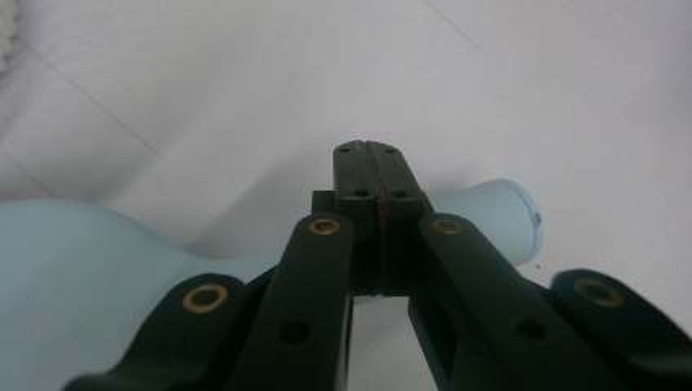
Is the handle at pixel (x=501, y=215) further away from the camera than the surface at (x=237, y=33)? nope
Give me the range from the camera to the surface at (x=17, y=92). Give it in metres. 0.115
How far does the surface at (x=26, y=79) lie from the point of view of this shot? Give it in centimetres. 11.6
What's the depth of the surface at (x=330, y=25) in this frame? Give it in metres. 0.139
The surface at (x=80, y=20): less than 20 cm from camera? yep
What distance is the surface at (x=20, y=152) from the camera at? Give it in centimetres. 11.2
